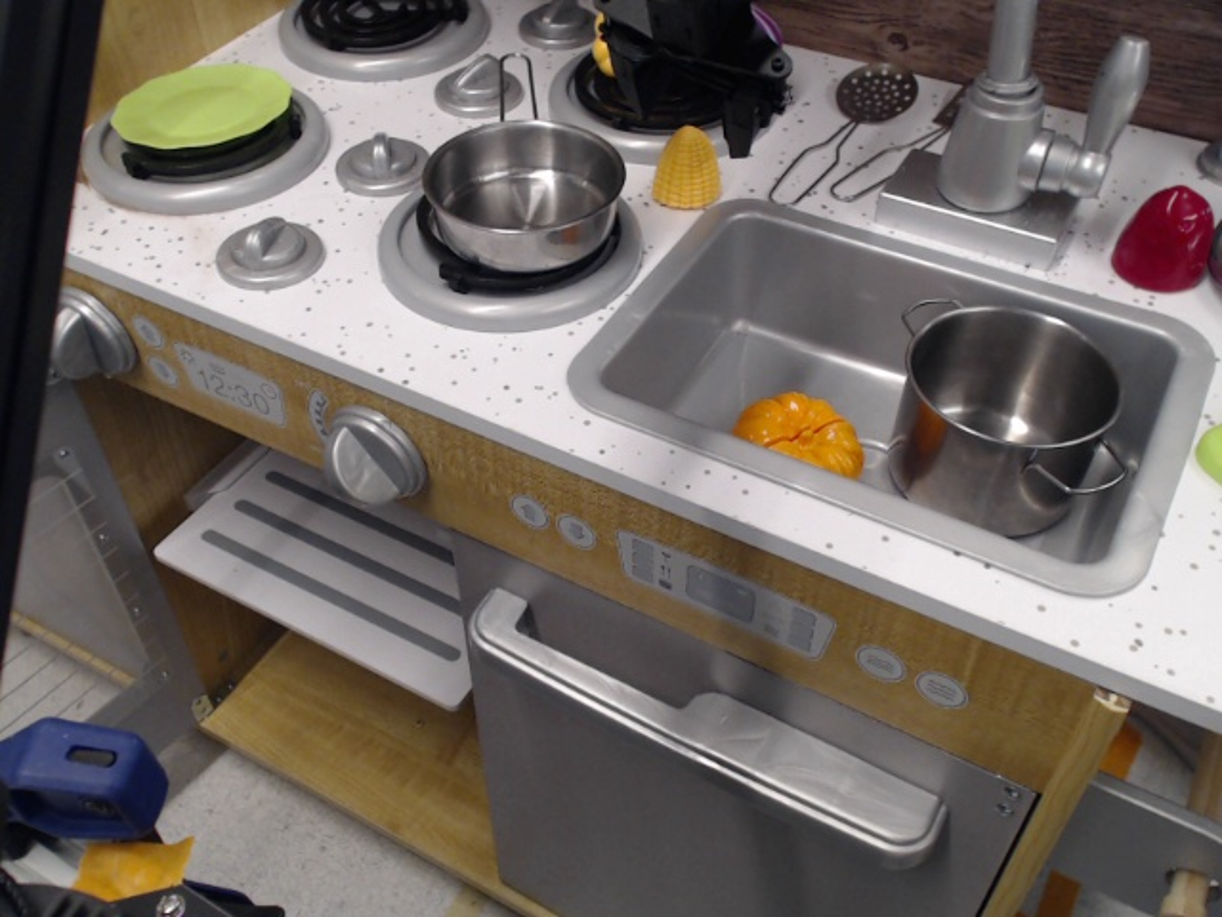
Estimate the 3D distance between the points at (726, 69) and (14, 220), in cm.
41.5
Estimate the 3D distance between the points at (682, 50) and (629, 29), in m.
0.039
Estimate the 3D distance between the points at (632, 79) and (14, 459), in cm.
43.5
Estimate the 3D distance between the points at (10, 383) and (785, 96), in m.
0.421
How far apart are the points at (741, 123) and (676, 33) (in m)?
0.053
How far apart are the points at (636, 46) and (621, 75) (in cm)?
1.8
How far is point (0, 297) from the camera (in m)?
0.186
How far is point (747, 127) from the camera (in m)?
0.548
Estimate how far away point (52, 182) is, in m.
0.189
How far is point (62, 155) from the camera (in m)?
0.190
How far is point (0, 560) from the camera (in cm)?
20.2
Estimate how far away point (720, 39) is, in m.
0.529
